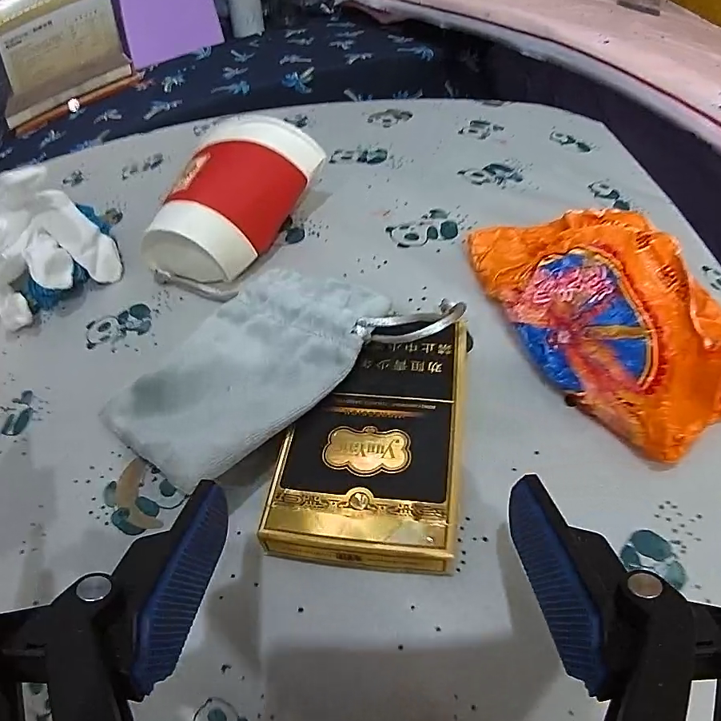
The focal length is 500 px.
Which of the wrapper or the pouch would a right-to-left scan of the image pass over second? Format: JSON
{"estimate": "the pouch"}
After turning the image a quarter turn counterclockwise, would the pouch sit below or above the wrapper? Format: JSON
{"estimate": "below"}
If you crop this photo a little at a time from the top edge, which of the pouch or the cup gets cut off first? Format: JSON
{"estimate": "the cup"}
